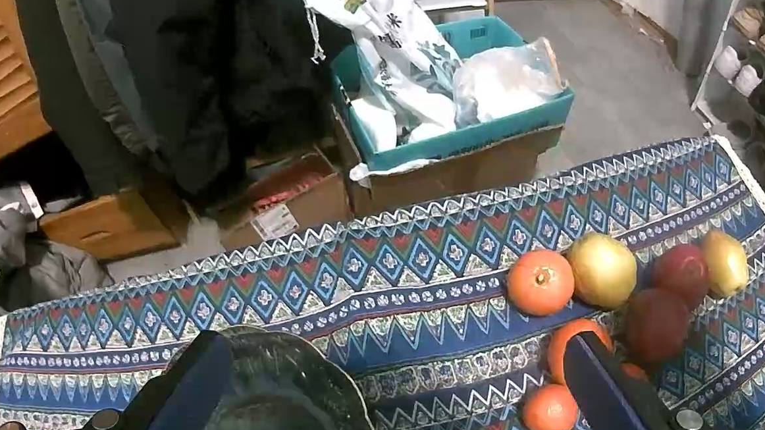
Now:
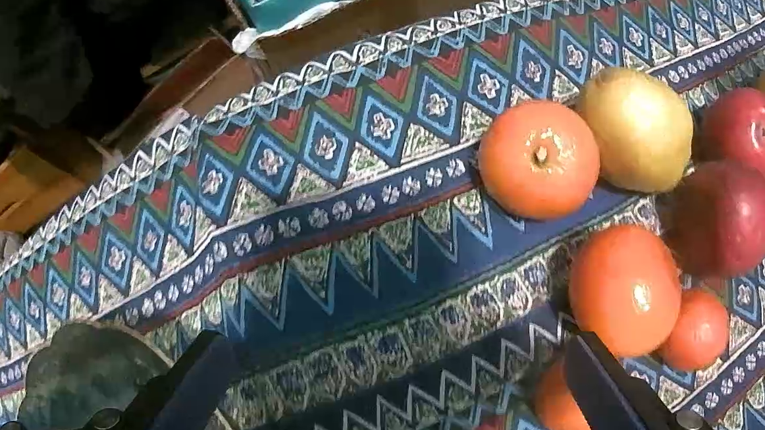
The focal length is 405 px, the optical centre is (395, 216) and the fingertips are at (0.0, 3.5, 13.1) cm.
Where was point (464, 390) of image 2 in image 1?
[483, 403]
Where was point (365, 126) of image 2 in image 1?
[446, 251]
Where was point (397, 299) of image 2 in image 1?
[453, 348]
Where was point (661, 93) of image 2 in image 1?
[615, 250]
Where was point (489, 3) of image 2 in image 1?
[527, 184]
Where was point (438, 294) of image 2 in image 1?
[475, 349]
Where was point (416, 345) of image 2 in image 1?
[459, 374]
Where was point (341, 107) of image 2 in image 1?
[433, 238]
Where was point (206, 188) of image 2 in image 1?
[349, 268]
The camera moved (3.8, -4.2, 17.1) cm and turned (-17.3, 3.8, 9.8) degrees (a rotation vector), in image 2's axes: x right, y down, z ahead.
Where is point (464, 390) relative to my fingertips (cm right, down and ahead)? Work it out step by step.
In image 1: (483, 403)
Lens distortion: too large to triangulate
Depth by eye ≈ 19.2 cm
Right of the camera ≈ 3.5 cm
Down from the camera ≈ 8.9 cm
Offset = (right, down, depth) - fingertips = (3.5, 8.9, 19.2) - (0.0, 3.5, 13.1) = (3.5, 5.4, 6.1) cm
Between the fingers? no
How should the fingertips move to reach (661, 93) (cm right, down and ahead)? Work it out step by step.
In image 1: (615, 250)
Lens distortion: too large to triangulate
Depth by eye ≈ 17.7 cm
Right of the camera ≈ 14.4 cm
Down from the camera ≈ -6.7 cm
Offset = (right, down, depth) - fingertips = (14.4, -6.7, 17.7) - (0.0, 3.5, 13.1) = (14.4, -10.2, 4.6) cm
Between the fingers? no
